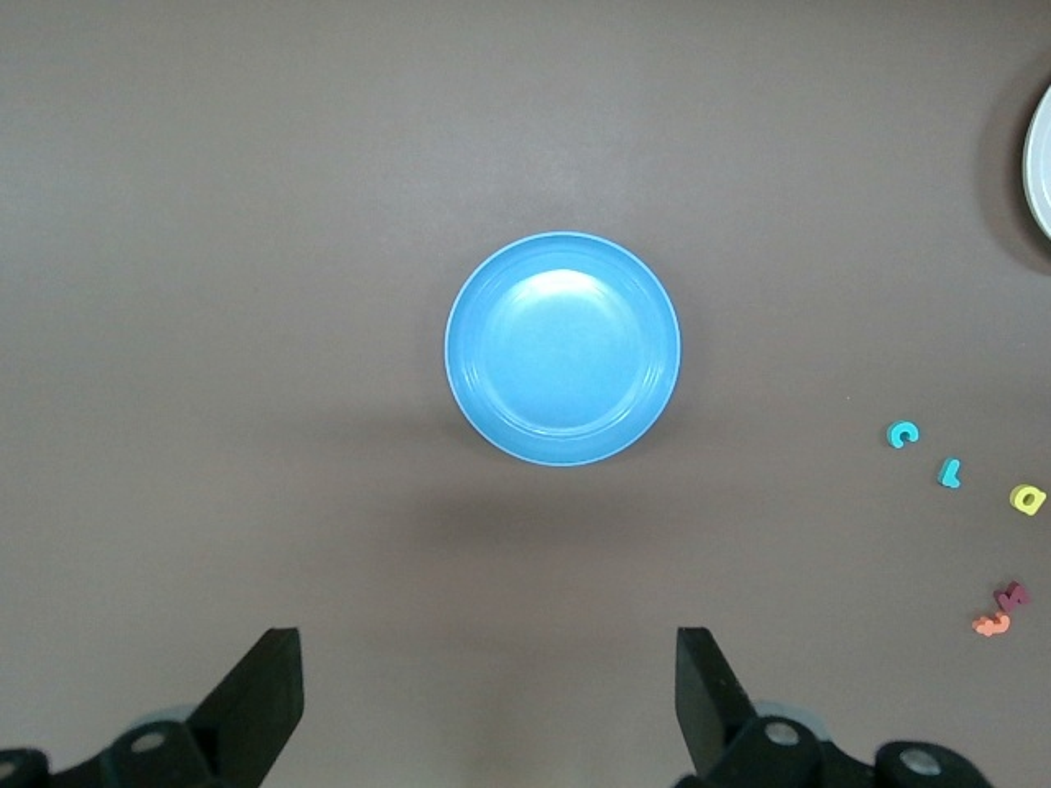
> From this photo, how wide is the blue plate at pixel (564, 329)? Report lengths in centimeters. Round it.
Approximately 20 cm.
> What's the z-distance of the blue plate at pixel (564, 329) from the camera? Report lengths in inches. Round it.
I'd say 22 in.
